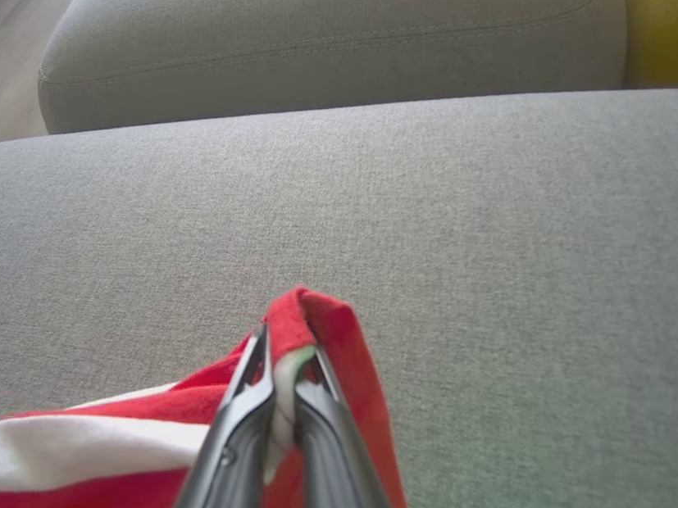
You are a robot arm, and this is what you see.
does the spot at column 73, row 455 exceed 20 cm in distance from the camera
Answer yes or no. no
Say the depth of the spot at column 533, row 37. Reply in plain English. Roughly 32.5 cm.
Work out how far the spot at column 656, row 383 is from the spot at column 73, row 455. Reply in plain English. Around 18.1 cm.
Does the spot at column 656, row 383 or the spot at column 101, row 268 sit farther from the camera? Reply in plain English. The spot at column 101, row 268 lies farther out.
how far behind the spot at column 439, row 468, depth-wise, is the spot at column 217, row 248? Reply in plain English. Roughly 5.7 cm.
